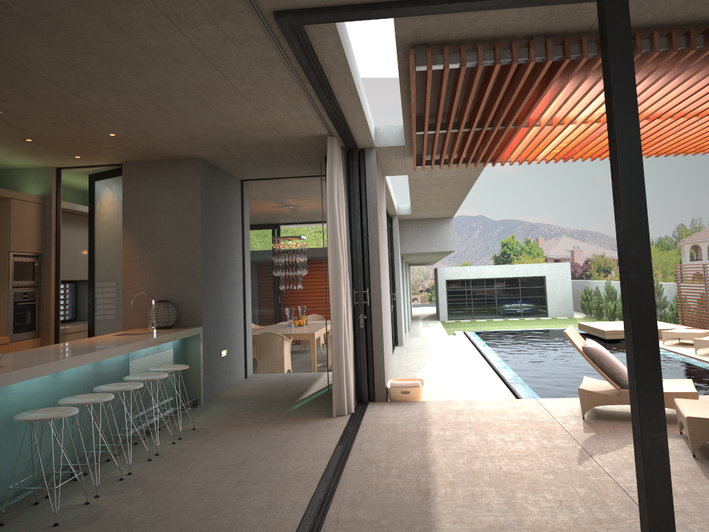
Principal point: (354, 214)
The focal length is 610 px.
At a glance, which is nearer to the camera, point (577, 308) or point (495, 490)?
point (495, 490)

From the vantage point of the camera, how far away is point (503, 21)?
3.80 metres

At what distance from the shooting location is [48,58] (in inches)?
162

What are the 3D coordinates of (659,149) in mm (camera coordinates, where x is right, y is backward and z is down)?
(3609, -7239, -765)

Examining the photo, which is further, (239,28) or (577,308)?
(577,308)

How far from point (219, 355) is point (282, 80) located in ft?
14.5

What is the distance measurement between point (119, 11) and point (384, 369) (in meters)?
4.94

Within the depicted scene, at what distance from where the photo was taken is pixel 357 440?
213 inches

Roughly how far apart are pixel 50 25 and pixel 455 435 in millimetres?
4468

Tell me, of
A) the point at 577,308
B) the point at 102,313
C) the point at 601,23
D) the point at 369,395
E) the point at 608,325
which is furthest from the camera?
the point at 577,308

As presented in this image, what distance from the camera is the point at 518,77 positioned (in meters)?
4.45

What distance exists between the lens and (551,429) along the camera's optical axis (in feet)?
18.1

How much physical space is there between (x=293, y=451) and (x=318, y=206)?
822cm

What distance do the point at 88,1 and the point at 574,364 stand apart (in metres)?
10.3

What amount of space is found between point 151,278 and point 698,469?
19.3ft

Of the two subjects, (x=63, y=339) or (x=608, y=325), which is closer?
(x=63, y=339)

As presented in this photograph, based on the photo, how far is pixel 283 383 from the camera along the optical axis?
27.6 feet

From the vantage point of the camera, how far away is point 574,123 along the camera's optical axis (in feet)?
19.3

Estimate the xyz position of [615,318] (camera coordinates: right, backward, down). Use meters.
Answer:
(11.36, -26.66, 4.52)

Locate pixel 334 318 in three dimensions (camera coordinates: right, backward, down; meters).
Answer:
(-0.21, -6.41, 1.08)

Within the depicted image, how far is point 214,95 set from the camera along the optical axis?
5.08 metres

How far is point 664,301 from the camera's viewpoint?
21.5 meters

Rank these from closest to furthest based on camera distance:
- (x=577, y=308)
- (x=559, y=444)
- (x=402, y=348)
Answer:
(x=559, y=444) → (x=402, y=348) → (x=577, y=308)
